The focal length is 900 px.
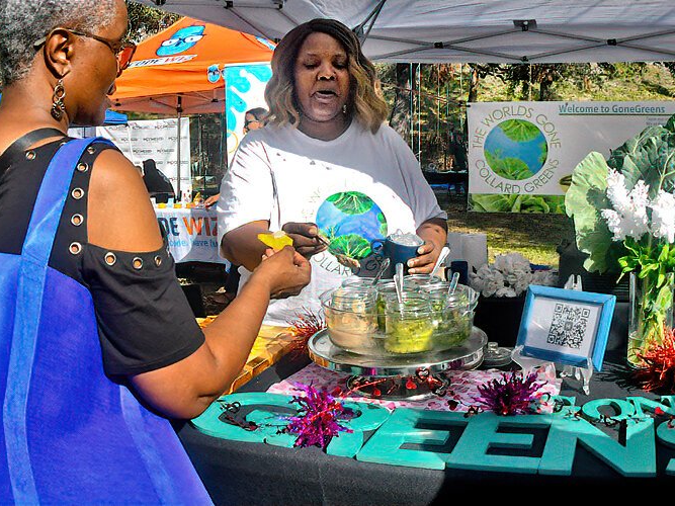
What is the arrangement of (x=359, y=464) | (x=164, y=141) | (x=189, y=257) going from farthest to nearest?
(x=164, y=141) > (x=189, y=257) > (x=359, y=464)

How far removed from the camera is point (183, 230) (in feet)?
25.0

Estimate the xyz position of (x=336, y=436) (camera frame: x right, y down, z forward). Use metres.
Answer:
(0.00, 0.37, 1.80)

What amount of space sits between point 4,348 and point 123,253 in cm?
18

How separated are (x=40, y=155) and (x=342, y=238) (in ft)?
3.54

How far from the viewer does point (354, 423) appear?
1854 millimetres

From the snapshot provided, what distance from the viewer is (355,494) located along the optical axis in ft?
5.58

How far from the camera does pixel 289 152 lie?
286 cm

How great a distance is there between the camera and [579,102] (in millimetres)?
8944

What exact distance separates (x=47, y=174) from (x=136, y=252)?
0.14 meters

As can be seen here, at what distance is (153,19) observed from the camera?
21655 millimetres

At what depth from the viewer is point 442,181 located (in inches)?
582

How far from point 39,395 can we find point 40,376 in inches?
1.0

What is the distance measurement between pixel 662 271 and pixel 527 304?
1.11ft

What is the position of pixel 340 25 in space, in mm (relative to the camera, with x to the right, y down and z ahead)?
(13, -729, 2887)

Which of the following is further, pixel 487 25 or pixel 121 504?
pixel 487 25

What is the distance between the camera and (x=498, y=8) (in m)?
5.13

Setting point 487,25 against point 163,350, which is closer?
point 163,350

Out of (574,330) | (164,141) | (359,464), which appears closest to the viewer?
(359,464)

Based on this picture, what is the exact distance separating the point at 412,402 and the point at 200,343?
95cm

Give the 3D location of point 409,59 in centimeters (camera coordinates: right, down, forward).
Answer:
(49, -130, 601)

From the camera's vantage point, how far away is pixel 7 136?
3.87 feet
